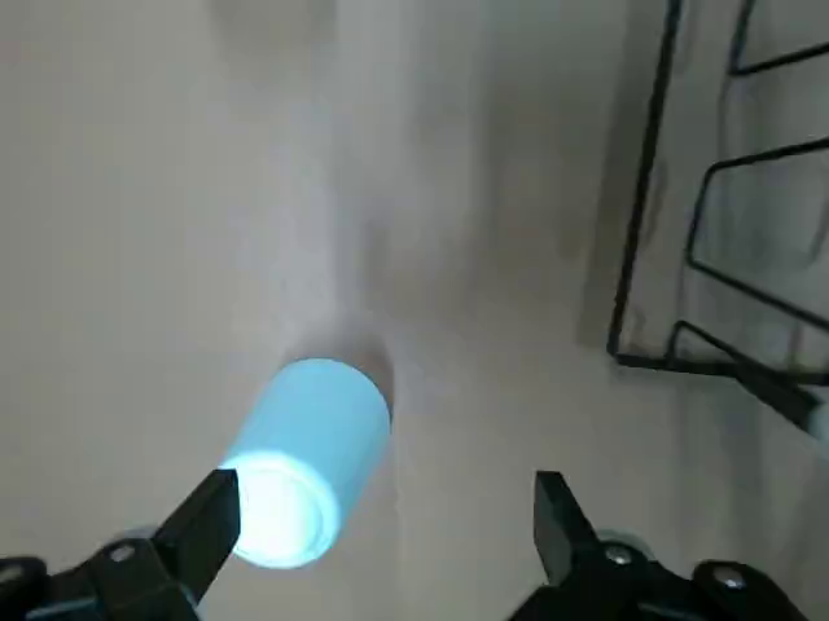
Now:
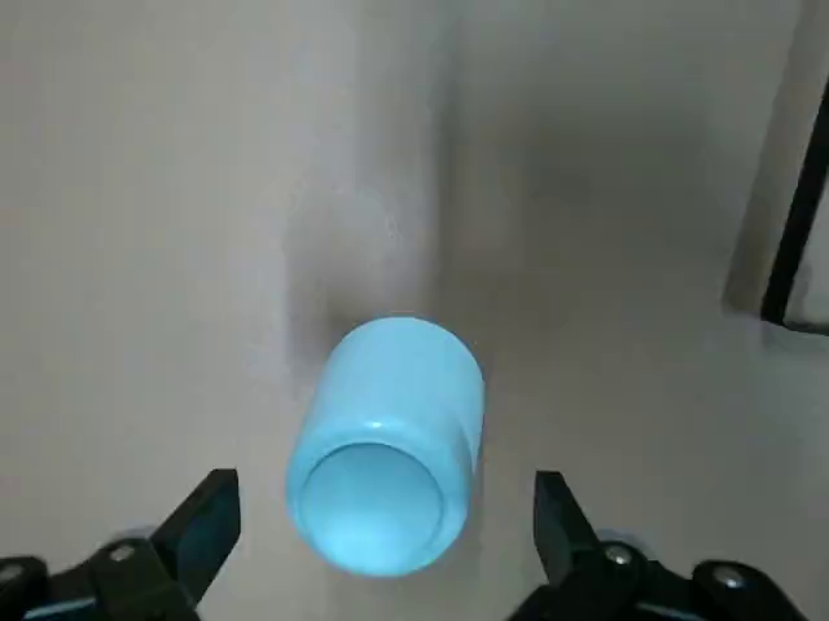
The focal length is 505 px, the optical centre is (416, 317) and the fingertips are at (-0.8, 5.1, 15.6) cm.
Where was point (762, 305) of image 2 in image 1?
[607, 343]
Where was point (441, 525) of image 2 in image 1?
[320, 535]
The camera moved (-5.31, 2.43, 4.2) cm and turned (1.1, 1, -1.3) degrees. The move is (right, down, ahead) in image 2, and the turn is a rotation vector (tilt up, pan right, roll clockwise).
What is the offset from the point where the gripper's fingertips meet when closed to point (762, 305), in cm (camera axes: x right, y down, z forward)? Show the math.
Same point in image 1: (607, 343)
Lens distortion: small
With the camera's turn undone = (607, 343) rotated by (-1.1, -1, 1.3) degrees = (596, 357)
Shift in x = 596 - 762 = -166 px
Pixels from centre = 596 - 416 = 180 px
Depth = (focal length · move right - pixels from centre · move ahead) / shift = (505 · (-5.31) - 180 · 4.2) / (-166) = (-2681.55 - 756) / (-166) = -3437.55 / (-166) = 20.7 cm
Right of the camera ≈ 14.4 cm
Down from the camera ≈ -0.5 cm
From the fingertips = (right, down, depth) - fingertips = (14.4, -0.5, 20.7) - (-0.8, 5.1, 15.6) = (15.2, -5.6, 5.1) cm
Would closing now pinch that exact spot? no
